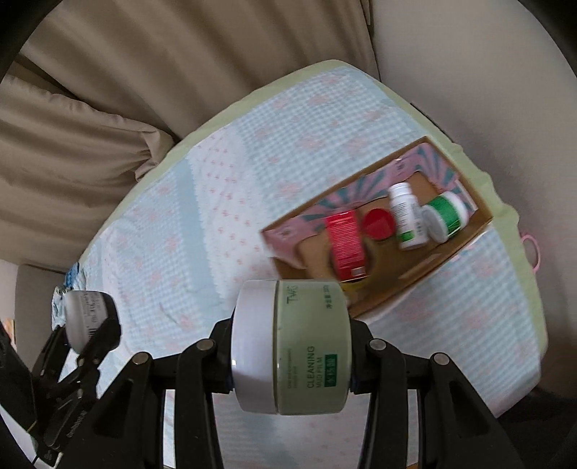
### Please tell me the depth of the white bottle seen at (406, 217) as seen from the camera. Report lengths in centimetres. Leave out the unit.
31.3

### I want the one farther from the camera, the green-labelled white jar seen at (445, 217) or the point seen at (379, 224).
point seen at (379, 224)

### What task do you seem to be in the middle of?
Moving a container to or from a box

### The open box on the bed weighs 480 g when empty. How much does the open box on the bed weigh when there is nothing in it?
The open box weighs 480 g when empty.

### Which has the lower depth value, the surface at (211, 118) or the red carton seen at (344, 242)?
red carton seen at (344, 242)

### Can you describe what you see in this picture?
Your black gripper holds a white container with a pale green label above a bed with a light blue checked, floral cover, where an open box holds a red package, a white bottle, a round red item and a white container with a green part.

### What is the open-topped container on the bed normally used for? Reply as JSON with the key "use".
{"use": "holding and storing small items"}

